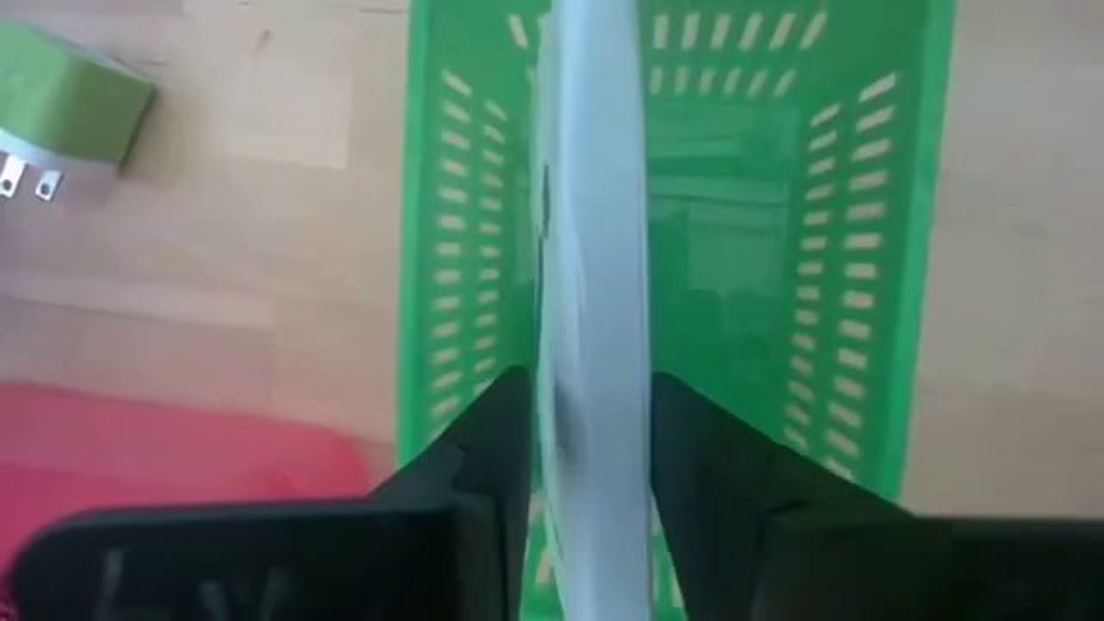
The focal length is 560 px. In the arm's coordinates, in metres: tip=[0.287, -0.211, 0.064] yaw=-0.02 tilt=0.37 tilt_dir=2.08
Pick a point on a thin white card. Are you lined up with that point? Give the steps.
Thin white card: pixel (587, 259)
Spot straight below the gripper: (606, 402)
Error right in the image ≈ -0.002 m
Error up in the image ≈ 0.027 m
Image right, in the arm's axes = (cos(yaw), sin(yaw)) = (cos(-0.02), sin(-0.02)) = (1.000, -0.020)
Image up, in the arm's axes = (-sin(yaw), cos(yaw)) = (0.020, 1.000)
Move = error right × image right + error up × image up = -0.002 × (1.000, -0.020) + 0.027 × (0.020, 1.000) = (-0.001, 0.027) m
Goal = tip + move = (0.287, -0.211) + (-0.001, 0.027) = (0.286, -0.184) m
Length of the move = √((-0.001)² + 0.027²) = 0.027 m
Lined up (within 0.02 m)? 0.027 ≥ 0.02, so no
